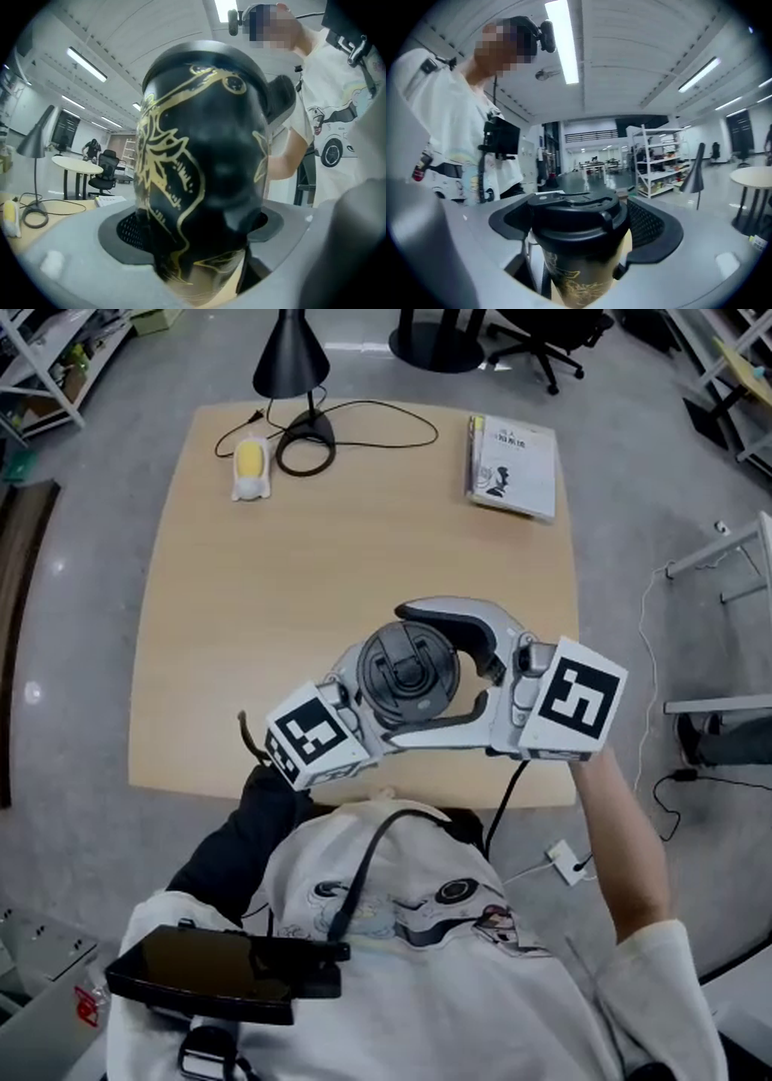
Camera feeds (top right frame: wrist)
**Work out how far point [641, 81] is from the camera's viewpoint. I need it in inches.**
58.8 in

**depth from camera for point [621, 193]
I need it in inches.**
88.3 in

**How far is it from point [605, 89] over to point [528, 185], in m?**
2.667 m

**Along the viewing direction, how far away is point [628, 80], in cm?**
153.1 cm

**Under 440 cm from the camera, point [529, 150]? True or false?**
true

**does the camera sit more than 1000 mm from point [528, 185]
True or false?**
true

